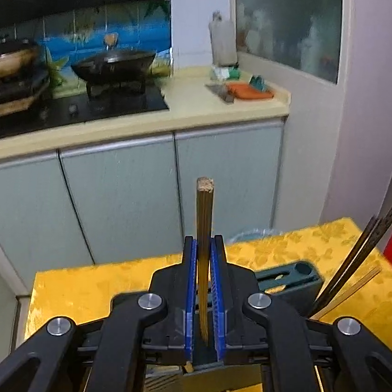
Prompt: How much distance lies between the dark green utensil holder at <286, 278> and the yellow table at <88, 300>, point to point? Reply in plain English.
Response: The real-world distance between the dark green utensil holder at <286, 278> and the yellow table at <88, 300> is approximately 13 inches.

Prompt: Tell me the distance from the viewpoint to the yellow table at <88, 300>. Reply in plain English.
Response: The distance between the camera and the yellow table at <88, 300> comes out to 17 inches.

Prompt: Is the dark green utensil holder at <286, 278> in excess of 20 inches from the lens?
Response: No.

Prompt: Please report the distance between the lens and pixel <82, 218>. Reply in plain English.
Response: The distance between the lens and pixel <82, 218> is 37 inches.

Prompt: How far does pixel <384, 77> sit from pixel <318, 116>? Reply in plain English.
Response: The distance from pixel <318, 116> to pixel <384, 77> is 9 inches.

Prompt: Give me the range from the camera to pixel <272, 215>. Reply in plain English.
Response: From the lens, pixel <272, 215> is about 46 inches away.

